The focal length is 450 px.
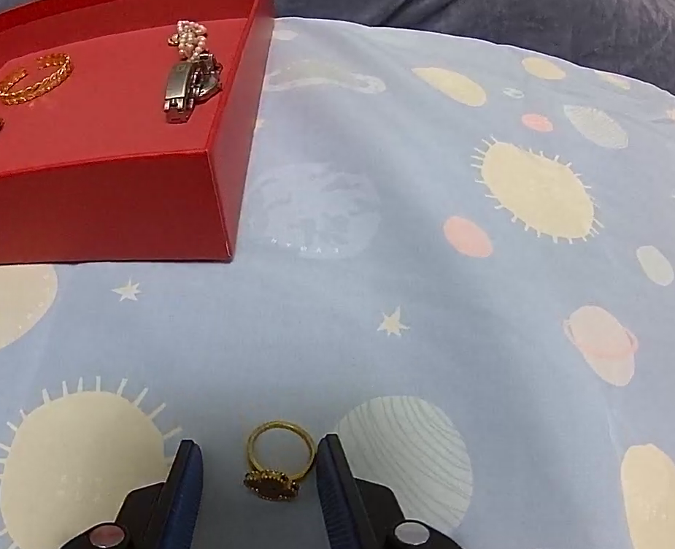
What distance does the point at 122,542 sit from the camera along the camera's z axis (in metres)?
0.064

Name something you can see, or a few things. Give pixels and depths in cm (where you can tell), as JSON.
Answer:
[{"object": "gold ring", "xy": [279, 463]}, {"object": "blue patterned tablecloth", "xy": [476, 335], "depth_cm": 14.9}, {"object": "red tray", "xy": [38, 225], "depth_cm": 13.5}]

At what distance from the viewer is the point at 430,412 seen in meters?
0.132

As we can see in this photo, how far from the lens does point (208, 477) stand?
0.374 feet

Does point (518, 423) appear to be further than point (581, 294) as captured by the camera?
No

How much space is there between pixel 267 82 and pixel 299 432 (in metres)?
0.184

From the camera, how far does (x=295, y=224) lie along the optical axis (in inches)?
6.78

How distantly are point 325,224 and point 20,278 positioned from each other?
12.6 cm

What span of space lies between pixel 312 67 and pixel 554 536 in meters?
0.250

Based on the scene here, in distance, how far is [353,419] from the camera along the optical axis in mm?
129

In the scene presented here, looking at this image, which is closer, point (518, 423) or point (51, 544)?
point (51, 544)

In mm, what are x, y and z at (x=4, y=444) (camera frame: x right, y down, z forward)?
(-108, 54, 109)

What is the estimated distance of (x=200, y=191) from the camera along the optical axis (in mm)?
129

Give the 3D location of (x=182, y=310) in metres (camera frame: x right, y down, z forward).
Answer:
(-0.053, 0.012, 0.146)

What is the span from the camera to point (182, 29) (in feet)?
0.843

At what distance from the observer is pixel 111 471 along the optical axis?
0.111 meters

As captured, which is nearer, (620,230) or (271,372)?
(271,372)
